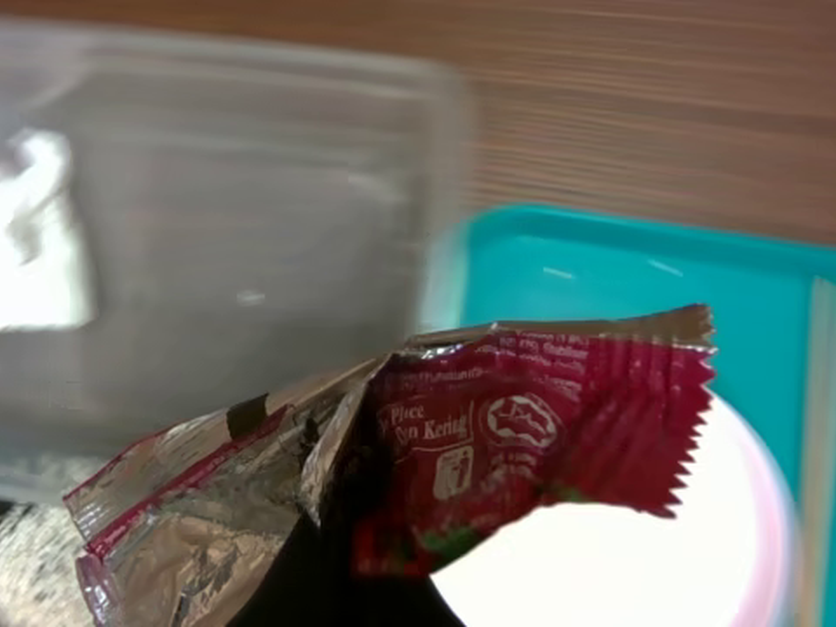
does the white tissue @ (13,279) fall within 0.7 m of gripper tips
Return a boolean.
True
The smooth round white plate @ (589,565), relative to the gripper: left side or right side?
Right
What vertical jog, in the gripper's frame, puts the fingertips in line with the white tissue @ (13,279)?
Down 4.5 cm
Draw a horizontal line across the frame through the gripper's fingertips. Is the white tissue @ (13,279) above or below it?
Above
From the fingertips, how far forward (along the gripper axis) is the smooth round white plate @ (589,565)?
Approximately 13.6 cm
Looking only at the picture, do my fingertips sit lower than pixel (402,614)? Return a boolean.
False
